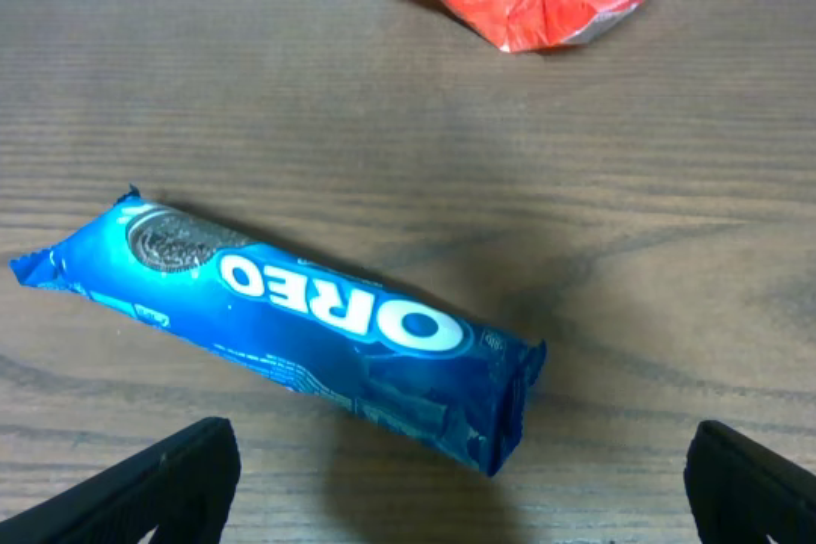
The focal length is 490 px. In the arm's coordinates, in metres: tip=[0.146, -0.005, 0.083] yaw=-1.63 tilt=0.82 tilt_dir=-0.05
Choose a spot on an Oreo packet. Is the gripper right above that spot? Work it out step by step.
Oreo packet: pixel (426, 370)
Spot straight below the gripper: (456, 451)
Error right in the picture ≈ -0.009 m
Error up in the picture ≈ 0.024 m
Picture right, in the arm's axes = (cos(yaw), sin(yaw)) = (cos(-1.63), sin(-1.63)) = (-0.059, -0.998)
Picture up, in the arm's axes = (-sin(yaw), cos(yaw)) = (0.998, -0.059)
Move = error right · picture right + error up · picture up = -0.009 · (-0.059, -0.998) + 0.024 · (0.998, -0.059) = (0.024, 0.008) m
New position = tip + move = (0.146, -0.005) + (0.024, 0.008) = (0.170, 0.003) m
Distance to move = √(0.024² + 0.008²) = 0.025 m
Lined up (within 0.02 m)? 0.025 ≥ 0.02, so no
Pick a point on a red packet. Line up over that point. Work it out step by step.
Red packet: pixel (523, 24)
Spot straight below the gripper: (456, 451)
Error right in the picture ≈ 0.032 m
Error up in the picture ≈ 0.195 m
Picture right, in the arm's axes = (cos(yaw), sin(yaw)) = (cos(-1.63), sin(-1.63)) = (-0.059, -0.998)
Picture up, in the arm's axes = (-sin(yaw), cos(yaw)) = (0.998, -0.059)
Move = error right · picture right + error up · picture up = 0.032 · (-0.059, -0.998) + 0.195 · (0.998, -0.059) = (0.193, -0.043) m
New position = tip + move = (0.146, -0.005) + (0.193, -0.043) = (0.339, -0.048) m
Distance to move = √(0.193² + (-0.043)²) = 0.198 m
Lined up before the move (within 0.02 m)? 0.198 ≥ 0.02, so no
